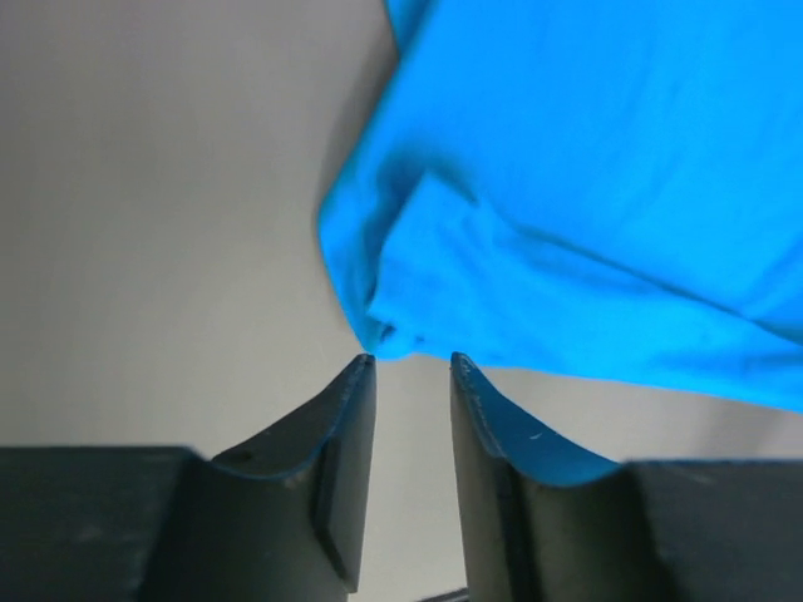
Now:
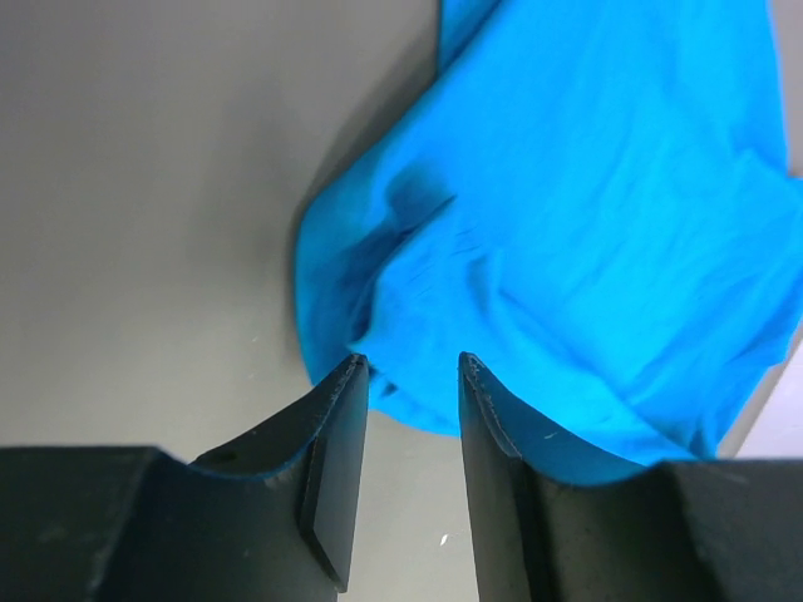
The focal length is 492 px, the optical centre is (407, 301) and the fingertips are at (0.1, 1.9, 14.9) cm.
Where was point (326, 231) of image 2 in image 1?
[335, 221]
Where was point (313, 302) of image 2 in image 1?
[344, 277]
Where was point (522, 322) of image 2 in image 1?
[561, 258]
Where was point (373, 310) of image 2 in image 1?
[378, 282]
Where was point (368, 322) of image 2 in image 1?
[374, 293]
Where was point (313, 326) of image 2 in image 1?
[349, 295]
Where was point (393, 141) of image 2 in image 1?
[368, 135]
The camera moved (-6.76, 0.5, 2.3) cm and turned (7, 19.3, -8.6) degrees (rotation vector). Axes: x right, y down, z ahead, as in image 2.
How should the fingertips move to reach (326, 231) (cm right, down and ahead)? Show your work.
Match in image 1: (335, 221)
Lens distortion: small
Without the rotation = (335, 221) rotated by (-7, -19.3, 8.6) degrees = (163, 253)
Disparity in x = 163 − 326 = -163 px
Pixels from centre = 163 − 407 = -244 px
Depth = (focal length × move right − pixels from centre × move ahead) ÷ disparity = (492 × (-6.76) − (-244) × 2.3) ÷ (-163) = (-3325.92 − (-561.2)) ÷ (-163) = -2764.72 ÷ (-163) = 17.0 cm
Right of the camera = (x − centre x) × depth ÷ focal length = (326 − 407) × 17.0 ÷ 492 = -2.8 cm
Down from the camera = (y − centre y) × depth ÷ focal length = (231 − 301) × 17.0 ÷ 492 = -2.4 cm
Offset = (right, down, depth) − fingertips = (-2.8, -2.4, 17.0) − (0.1, 1.9, 14.9) = (-2.9, -4.3, 2.1) cm
Between the fingers? no
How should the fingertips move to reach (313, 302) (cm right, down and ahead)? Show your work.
Match in image 1: (344, 277)
Lens distortion: small
Without the rotation = (344, 277) rotated by (-7, -19.3, 8.6) degrees = (161, 315)
Disparity in x = 161 − 313 = -152 px
Pixels from centre = 161 − 407 = -246 px
Depth = (focal length × move right − pixels from centre × move ahead) ÷ disparity = (492 × (-6.76) − (-246) × 2.3) ÷ (-152) = (-3325.92 − (-565.8)) ÷ (-152) = -2760.12 ÷ (-152) = 18.2 cm
Right of the camera = (x − centre x) × depth ÷ focal length = (313 − 407) × 18.2 ÷ 492 = -3.5 cm
Down from the camera = (y − centre y) × depth ÷ focal length = (302 − 301) × 18.2 ÷ 492 = 0.0 cm
Offset = (right, down, depth) − fingertips = (-3.5, 0.0, 18.2) − (0.1, 1.9, 14.9) = (-3.6, -1.9, 3.3) cm
Between the fingers? no
